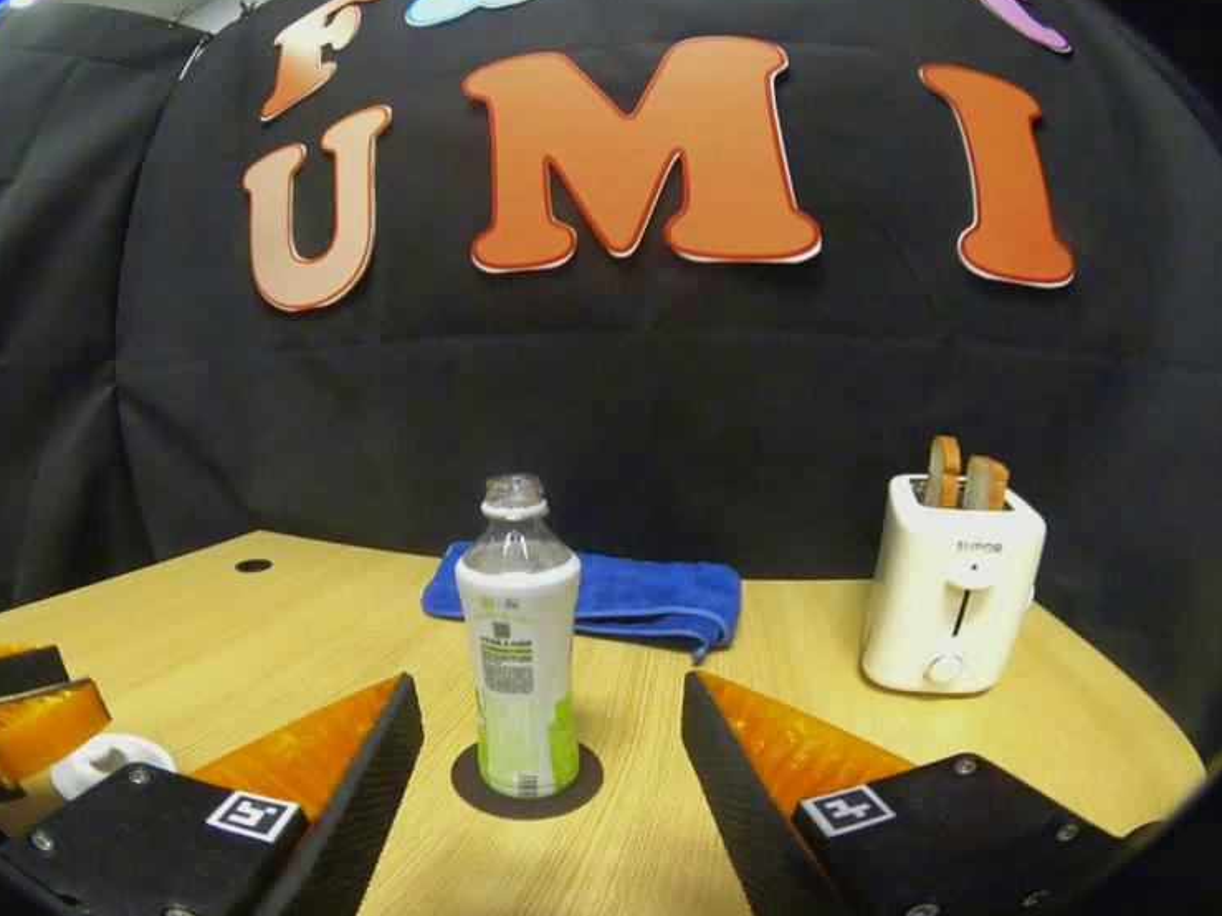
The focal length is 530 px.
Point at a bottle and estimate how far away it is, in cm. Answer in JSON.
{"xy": [520, 569], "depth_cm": 21.4}
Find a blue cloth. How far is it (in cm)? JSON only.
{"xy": [645, 599], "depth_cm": 44.5}
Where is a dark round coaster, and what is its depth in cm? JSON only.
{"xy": [520, 809], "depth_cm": 22.8}
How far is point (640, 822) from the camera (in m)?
0.21
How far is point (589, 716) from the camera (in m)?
0.32
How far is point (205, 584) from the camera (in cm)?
52.4
